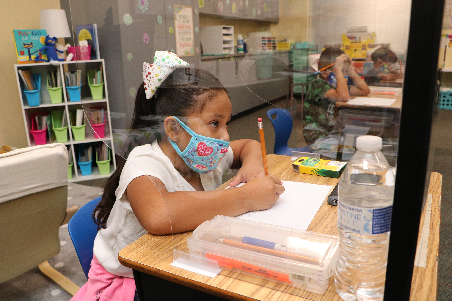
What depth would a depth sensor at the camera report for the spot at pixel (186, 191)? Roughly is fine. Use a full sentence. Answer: The estimated depth of the spot at pixel (186, 191) from the camera is 30 inches.
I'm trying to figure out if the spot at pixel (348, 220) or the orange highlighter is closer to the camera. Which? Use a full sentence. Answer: Between the spot at pixel (348, 220) and the orange highlighter, the one closer to the camera is the spot at pixel (348, 220).
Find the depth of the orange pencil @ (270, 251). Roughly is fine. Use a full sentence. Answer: The camera's distance to the orange pencil @ (270, 251) comes out to 26 inches.
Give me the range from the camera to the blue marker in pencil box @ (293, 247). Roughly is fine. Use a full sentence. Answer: The camera is separated from the blue marker in pencil box @ (293, 247) by 26 inches.
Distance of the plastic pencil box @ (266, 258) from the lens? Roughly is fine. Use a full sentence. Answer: From the lens, the plastic pencil box @ (266, 258) is about 25 inches away.
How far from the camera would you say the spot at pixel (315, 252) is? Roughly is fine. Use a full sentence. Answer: Along the camera's viewing axis, the spot at pixel (315, 252) is 25 inches out.
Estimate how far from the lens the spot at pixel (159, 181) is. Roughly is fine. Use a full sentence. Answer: Measured from the camera, the spot at pixel (159, 181) is 30 inches away.
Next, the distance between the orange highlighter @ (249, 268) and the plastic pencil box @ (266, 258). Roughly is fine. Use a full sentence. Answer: The vector from the orange highlighter @ (249, 268) to the plastic pencil box @ (266, 258) has a length of 1 inch.
